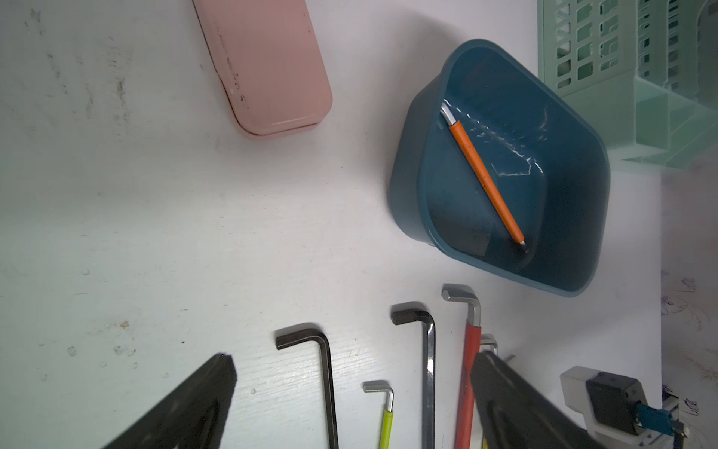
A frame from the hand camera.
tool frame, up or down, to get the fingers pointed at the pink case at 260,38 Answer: Up.
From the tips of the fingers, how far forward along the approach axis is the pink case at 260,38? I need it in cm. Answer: 13.8 cm.
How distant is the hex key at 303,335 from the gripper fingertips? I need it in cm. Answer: 11.8 cm.
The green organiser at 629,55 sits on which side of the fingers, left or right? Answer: Right.
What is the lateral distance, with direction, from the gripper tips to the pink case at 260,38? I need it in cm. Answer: Left by 6.2 cm.
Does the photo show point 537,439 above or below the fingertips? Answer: Below.
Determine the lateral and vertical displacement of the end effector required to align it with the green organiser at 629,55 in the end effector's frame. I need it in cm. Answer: Right by 28.0 cm, then up by 11.4 cm.
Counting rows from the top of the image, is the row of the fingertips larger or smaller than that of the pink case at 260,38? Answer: Larger.
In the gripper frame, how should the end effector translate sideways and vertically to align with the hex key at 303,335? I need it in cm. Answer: Left by 4.1 cm, then down by 7.8 cm.
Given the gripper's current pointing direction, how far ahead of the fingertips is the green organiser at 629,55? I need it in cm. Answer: 23.8 cm.
